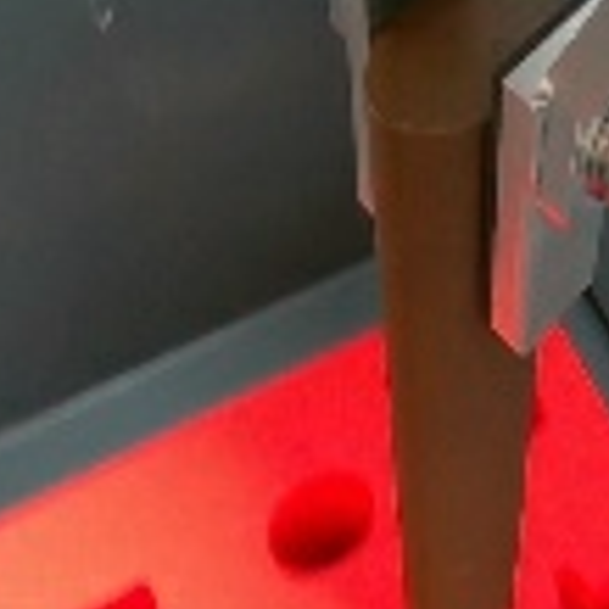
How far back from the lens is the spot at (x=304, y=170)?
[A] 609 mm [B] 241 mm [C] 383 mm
[C]
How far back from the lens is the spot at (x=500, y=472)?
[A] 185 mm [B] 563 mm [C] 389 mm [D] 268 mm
[A]
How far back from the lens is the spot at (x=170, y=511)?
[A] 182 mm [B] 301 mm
[B]
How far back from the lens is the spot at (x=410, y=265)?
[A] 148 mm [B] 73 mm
[A]
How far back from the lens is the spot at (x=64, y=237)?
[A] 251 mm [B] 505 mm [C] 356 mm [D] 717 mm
[C]
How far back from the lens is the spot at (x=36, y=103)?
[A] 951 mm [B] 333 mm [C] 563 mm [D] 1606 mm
[B]
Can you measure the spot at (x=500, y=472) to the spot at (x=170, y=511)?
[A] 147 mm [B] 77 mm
[A]
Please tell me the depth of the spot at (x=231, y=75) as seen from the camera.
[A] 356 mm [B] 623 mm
[A]
